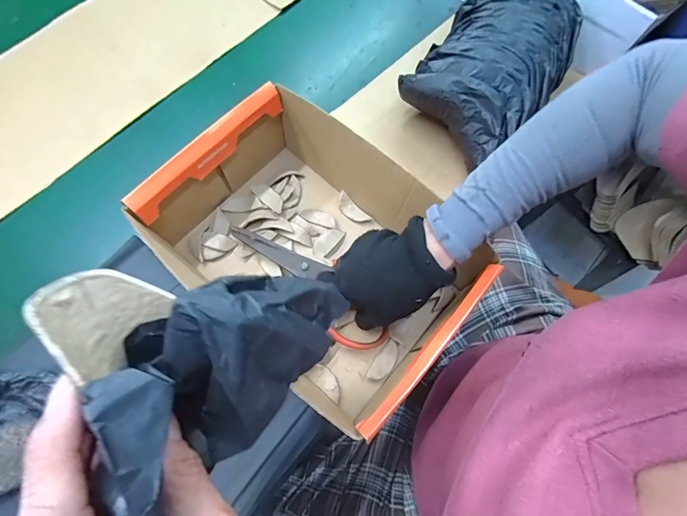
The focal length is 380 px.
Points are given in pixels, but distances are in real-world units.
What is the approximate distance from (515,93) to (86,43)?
25.07 inches

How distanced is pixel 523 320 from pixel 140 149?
1.861ft

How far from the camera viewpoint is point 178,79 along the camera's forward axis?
1.877ft

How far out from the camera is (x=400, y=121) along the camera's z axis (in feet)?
1.69

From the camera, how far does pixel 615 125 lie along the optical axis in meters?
0.26

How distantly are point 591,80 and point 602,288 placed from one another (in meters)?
1.04

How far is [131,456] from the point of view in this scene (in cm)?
12.1

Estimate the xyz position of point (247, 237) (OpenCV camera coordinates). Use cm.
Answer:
(-11.1, -2.3, 43.4)

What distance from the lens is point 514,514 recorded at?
18.5 centimetres

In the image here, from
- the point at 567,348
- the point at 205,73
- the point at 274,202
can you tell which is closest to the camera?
the point at 567,348

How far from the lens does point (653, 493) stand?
0.17 meters

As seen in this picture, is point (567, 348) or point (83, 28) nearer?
point (567, 348)

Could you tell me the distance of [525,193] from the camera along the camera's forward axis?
0.944 feet

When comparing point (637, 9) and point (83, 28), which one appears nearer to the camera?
point (637, 9)

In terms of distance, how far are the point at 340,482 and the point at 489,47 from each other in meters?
0.59

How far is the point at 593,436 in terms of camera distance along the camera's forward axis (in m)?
0.19

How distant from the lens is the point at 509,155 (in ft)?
0.96

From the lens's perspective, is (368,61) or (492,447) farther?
(368,61)

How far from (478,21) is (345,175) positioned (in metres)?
0.25

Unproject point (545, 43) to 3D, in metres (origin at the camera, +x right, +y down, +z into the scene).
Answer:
(0.243, -0.258, 0.453)

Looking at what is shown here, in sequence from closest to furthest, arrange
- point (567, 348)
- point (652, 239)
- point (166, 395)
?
point (166, 395) → point (567, 348) → point (652, 239)

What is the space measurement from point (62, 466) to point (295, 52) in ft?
1.99

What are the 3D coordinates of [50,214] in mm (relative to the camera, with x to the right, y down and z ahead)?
(-383, -57, 492)
